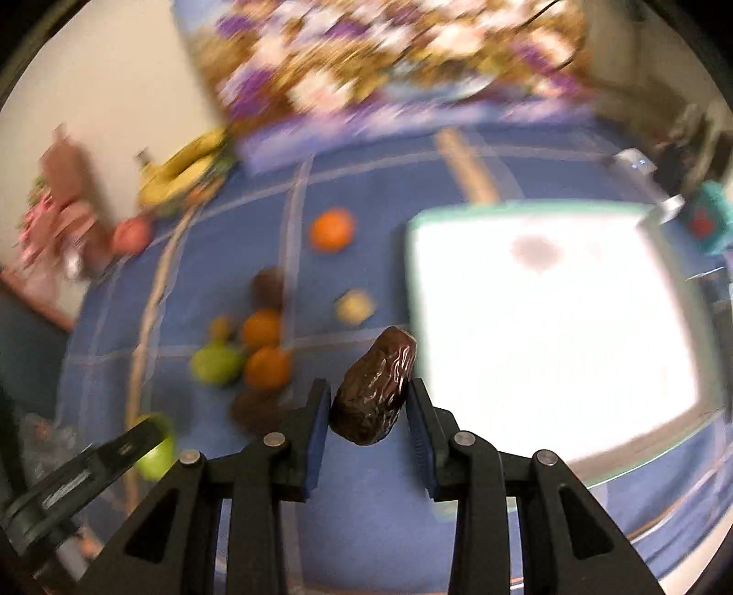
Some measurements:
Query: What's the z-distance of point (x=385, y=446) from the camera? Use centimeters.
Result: Point (x=385, y=446) sits about 18.4 centimeters away.
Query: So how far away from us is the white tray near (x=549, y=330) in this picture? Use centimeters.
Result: About 18.6 centimeters from the camera.
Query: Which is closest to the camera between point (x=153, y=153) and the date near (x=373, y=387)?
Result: The date near (x=373, y=387), by the look of it.
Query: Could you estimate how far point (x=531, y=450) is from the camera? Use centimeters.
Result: That's 15.4 centimeters.
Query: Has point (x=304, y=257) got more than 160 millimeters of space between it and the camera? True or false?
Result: true
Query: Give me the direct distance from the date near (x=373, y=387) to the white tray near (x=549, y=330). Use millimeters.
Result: It comes to 159 millimeters.
